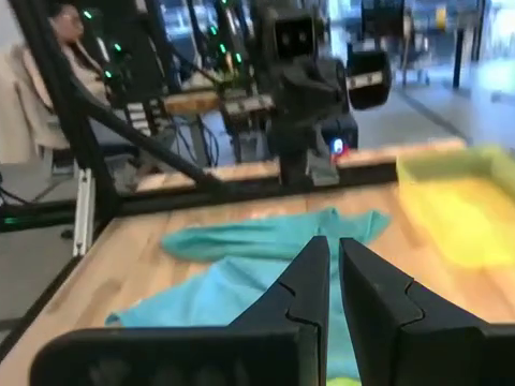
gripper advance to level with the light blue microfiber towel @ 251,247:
14 inches.
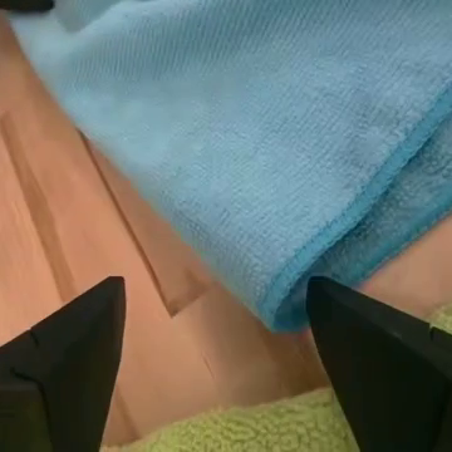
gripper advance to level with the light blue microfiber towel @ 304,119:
1 inch.
